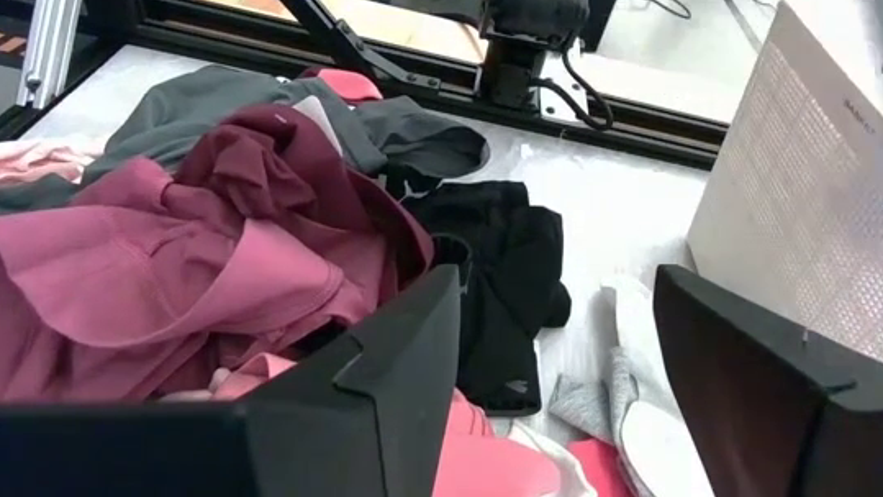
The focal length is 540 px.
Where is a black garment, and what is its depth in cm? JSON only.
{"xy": [480, 214], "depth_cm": 37.8}
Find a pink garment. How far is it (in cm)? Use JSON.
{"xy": [164, 279], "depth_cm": 23.4}
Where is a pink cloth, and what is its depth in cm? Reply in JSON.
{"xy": [597, 453], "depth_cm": 30.6}
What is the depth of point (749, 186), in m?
0.333
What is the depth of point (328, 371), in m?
0.064
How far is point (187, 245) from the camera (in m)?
0.248
